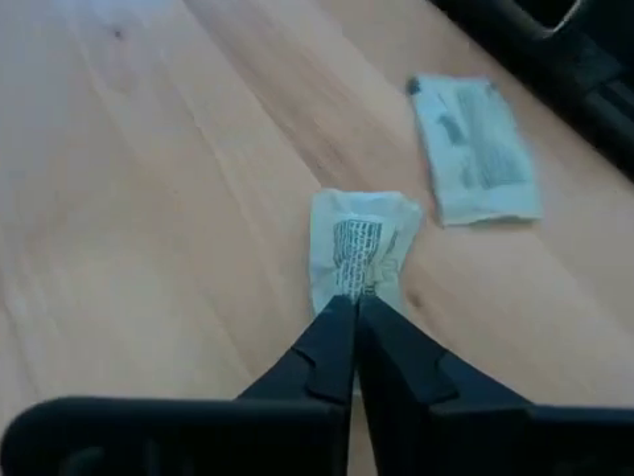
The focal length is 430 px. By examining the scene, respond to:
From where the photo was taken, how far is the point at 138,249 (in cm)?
11.9

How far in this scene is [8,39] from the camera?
0.477 feet

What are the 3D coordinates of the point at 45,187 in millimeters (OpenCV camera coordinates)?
(-80, -15, 123)

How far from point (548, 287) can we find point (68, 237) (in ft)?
0.48

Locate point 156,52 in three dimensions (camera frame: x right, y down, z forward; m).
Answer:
(-0.059, -0.068, 0.154)

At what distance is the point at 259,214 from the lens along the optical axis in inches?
5.14

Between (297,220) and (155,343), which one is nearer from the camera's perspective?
(155,343)

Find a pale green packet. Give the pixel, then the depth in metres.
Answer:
[359,243], 0.118 metres

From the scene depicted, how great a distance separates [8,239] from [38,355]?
0.114 feet

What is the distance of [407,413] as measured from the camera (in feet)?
0.21

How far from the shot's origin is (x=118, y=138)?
13.4 cm

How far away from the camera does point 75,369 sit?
10.2cm

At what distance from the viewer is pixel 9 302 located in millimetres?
107

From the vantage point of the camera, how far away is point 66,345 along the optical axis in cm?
10.4

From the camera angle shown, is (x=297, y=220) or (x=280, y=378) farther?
(x=297, y=220)

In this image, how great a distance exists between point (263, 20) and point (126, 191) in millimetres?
93

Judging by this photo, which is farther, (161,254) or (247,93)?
(247,93)

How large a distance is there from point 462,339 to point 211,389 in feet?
0.23
